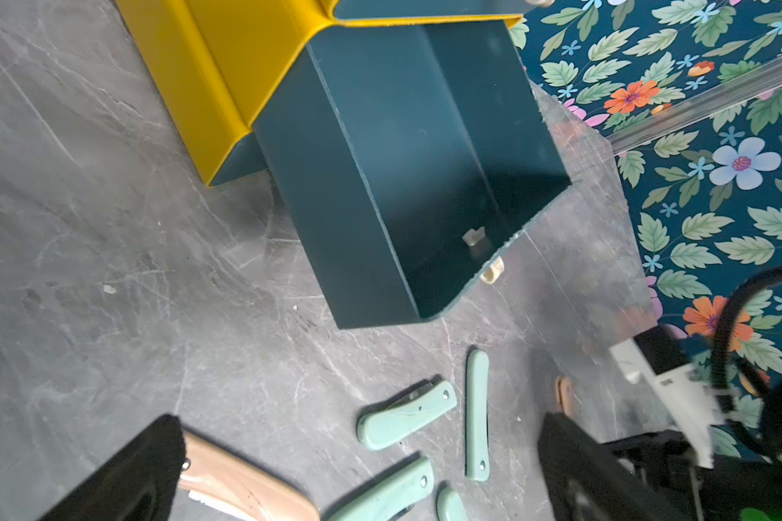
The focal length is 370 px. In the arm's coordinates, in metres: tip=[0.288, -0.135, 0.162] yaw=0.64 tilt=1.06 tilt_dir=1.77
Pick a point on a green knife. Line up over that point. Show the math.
Green knife: pixel (406, 486)
Going straight down, the gripper lands at: (205, 421)
Error right in the picture ≈ 0.140 m
Error up in the picture ≈ -0.040 m
Picture right, in the arm's axes = (cos(yaw), sin(yaw)) = (cos(0.64), sin(0.64)) = (0.802, 0.597)
Picture up, in the arm's axes = (-sin(yaw), cos(yaw)) = (-0.597, 0.802)
Move = error right · picture right + error up · picture up = 0.140 · (0.802, 0.597) + (-0.040) · (-0.597, 0.802) = (0.136, 0.051) m
New position = tip + move = (0.288, -0.135) + (0.136, 0.051) = (0.424, -0.084) m
Distance to move = √(0.136² + 0.051²) = 0.145 m
Lined up to begin with (within 0.02 m)? 0.145 ≥ 0.02, so no
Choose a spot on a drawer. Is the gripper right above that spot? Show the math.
Drawer: pixel (410, 153)
Going straight down, the gripper lands at: (205, 421)
Error right in the picture ≈ 0.086 m
Error up in the picture ≈ 0.156 m
Picture right, in the arm's axes = (cos(yaw), sin(yaw)) = (cos(0.64), sin(0.64)) = (0.802, 0.597)
Picture up, in the arm's axes = (-sin(yaw), cos(yaw)) = (-0.597, 0.802)
Move = error right · picture right + error up · picture up = 0.086 · (0.802, 0.597) + 0.156 · (-0.597, 0.802) = (-0.024, 0.176) m
New position = tip + move = (0.288, -0.135) + (-0.024, 0.176) = (0.264, 0.041) m
Distance to move = √((-0.024)² + 0.176²) = 0.178 m
Lined up (within 0.02 m)? 0.178 ≥ 0.02, so no
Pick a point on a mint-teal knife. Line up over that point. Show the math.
Mint-teal knife: pixel (384, 425)
Going straight down, the gripper lands at: (205, 421)
Error right in the picture ≈ 0.120 m
Error up in the picture ≈ -0.005 m
Picture right, in the arm's axes = (cos(yaw), sin(yaw)) = (cos(0.64), sin(0.64)) = (0.802, 0.597)
Picture up, in the arm's axes = (-sin(yaw), cos(yaw)) = (-0.597, 0.802)
Move = error right · picture right + error up · picture up = 0.120 · (0.802, 0.597) + (-0.005) · (-0.597, 0.802) = (0.099, 0.068) m
New position = tip + move = (0.288, -0.135) + (0.099, 0.068) = (0.387, -0.067) m
Distance to move = √(0.099² + 0.068²) = 0.120 m
Lined up to begin with (within 0.02 m)? 0.120 ≥ 0.02, so no
